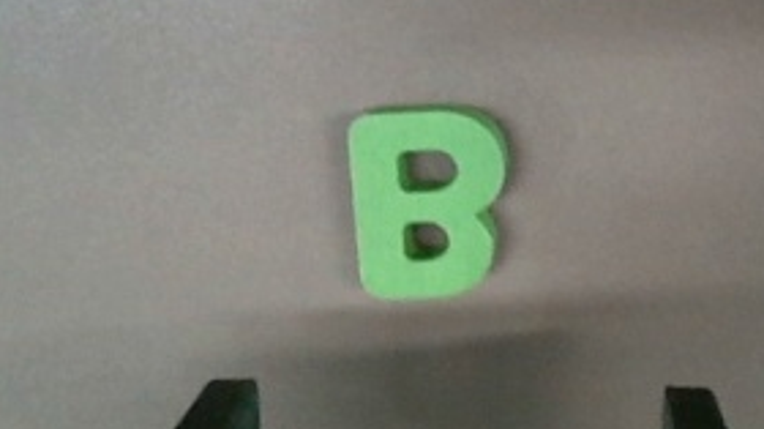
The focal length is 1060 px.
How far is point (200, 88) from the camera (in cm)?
17.7
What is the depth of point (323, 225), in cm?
18.0
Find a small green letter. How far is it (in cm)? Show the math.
Pixel: (427, 230)
Edges: (428, 107), (428, 296)
Apparent size = 296 − 107 = 189 px
Real size ≈ 3.2 cm
Distance from the camera = focal length × real size / apparent size = 1060 × 3.2 / 189 = 17.9 cm
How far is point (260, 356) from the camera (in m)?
0.18
